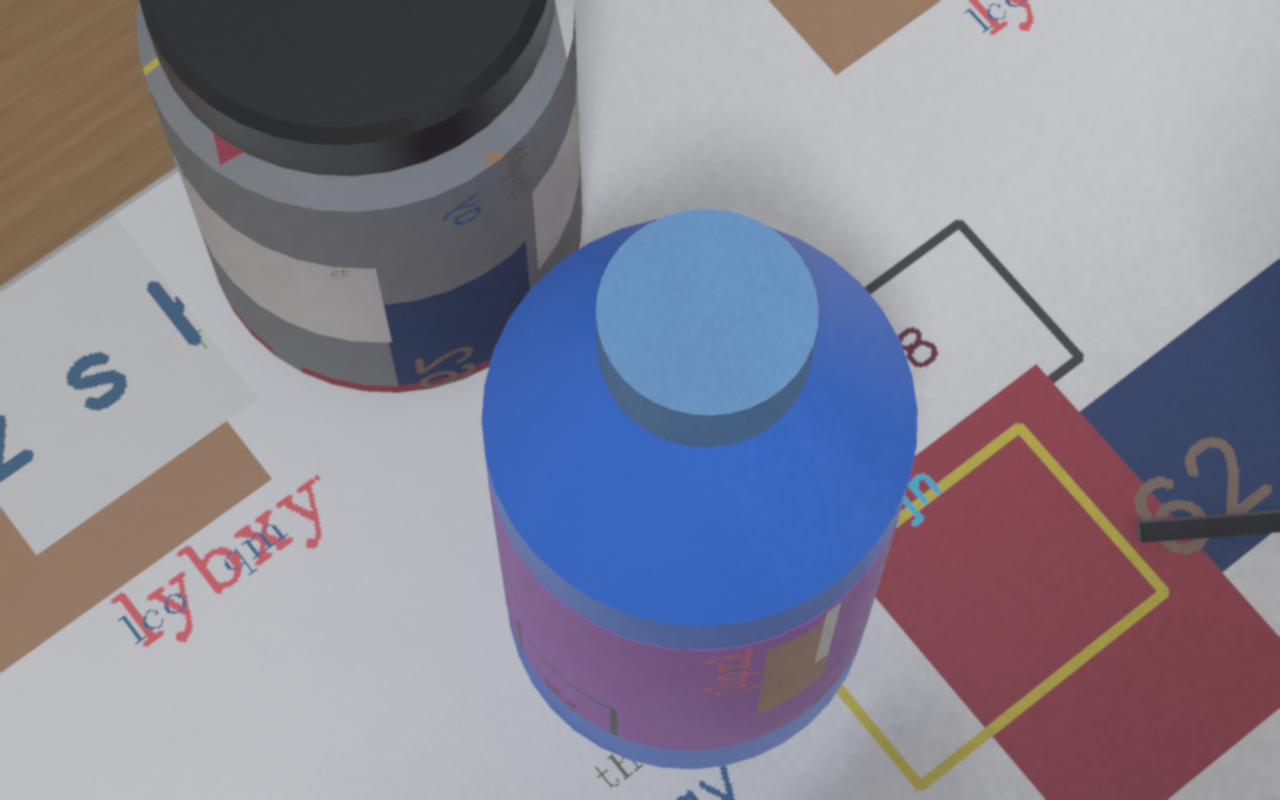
the bottle seen at <695, 483> depth ... 15.2 inches.
the spot at pixel <929, 492> depth ... 19.9 inches.
the spot at pixel <832, 699> depth ... 19.4 inches.
the spot at pixel <137, 84> depth ... 49.3 inches.
the spot at pixel <817, 548> depth ... 15.7 inches.
the spot at pixel <113, 166> depth ... 48.7 inches.
direct distance the spot at pixel <921, 358>–the bottle seen at <695, 483> ... 5.4 inches.
